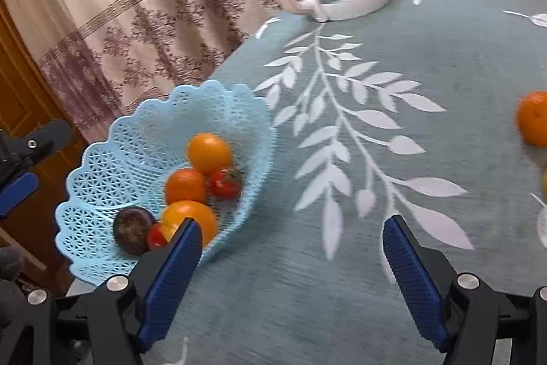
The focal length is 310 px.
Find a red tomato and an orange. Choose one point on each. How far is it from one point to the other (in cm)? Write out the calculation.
Red tomato: pixel (227, 179), depth ≈ 23.2 cm
Orange: pixel (541, 112), depth ≈ 15.5 cm
Gap across the image ≈ 22.4 cm
Depth gap = 23.2 - 15.5 = 7.7 cm
Total distance = √(gap across the image² + depth gap²) = √(22.4² + 7.7²) = 23.7 cm
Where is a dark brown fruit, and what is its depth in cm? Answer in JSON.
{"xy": [134, 221], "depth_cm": 22.0}
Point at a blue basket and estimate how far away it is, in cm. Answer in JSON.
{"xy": [120, 172], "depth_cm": 28.2}
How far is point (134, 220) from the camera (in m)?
0.22
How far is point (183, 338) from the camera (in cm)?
16.6
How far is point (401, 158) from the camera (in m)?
0.21
